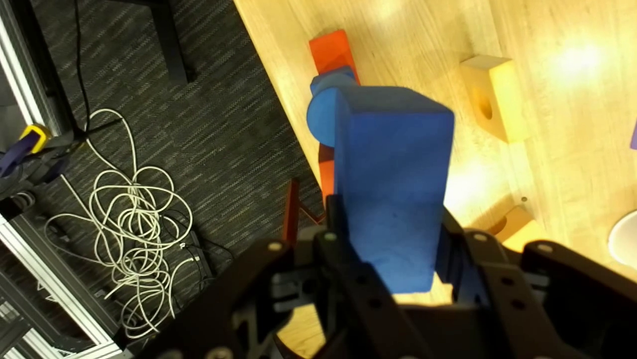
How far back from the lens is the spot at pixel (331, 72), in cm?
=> roughly 35.0 cm
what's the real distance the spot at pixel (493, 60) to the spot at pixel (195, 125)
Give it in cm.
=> roughly 125.8 cm
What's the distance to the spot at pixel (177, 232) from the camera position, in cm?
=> roughly 158.3 cm
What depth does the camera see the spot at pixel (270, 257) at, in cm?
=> roughly 11.1 cm
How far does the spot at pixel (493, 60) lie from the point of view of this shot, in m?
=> roughly 0.343 m
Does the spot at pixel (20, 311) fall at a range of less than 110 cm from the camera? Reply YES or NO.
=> NO
